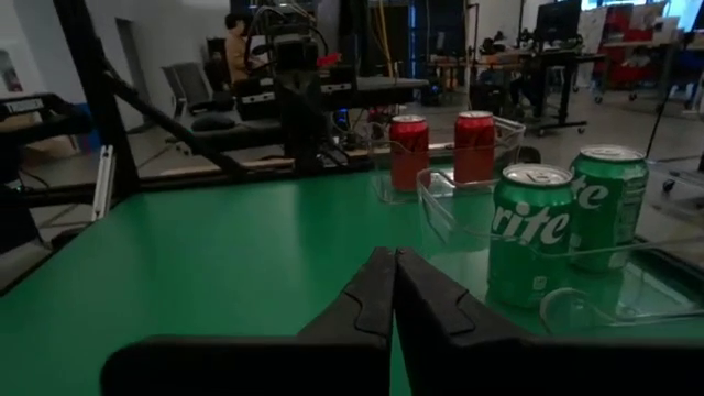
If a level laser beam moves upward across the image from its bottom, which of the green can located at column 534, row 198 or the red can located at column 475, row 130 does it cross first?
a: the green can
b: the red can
a
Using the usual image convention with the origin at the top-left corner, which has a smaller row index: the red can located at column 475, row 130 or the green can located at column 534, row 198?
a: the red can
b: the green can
a
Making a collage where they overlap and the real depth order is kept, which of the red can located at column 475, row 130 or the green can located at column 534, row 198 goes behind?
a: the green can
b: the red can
b
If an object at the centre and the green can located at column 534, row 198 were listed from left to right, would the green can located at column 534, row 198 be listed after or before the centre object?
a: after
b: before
a
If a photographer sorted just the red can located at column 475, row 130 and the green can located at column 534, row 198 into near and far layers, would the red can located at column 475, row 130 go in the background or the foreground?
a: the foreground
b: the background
b
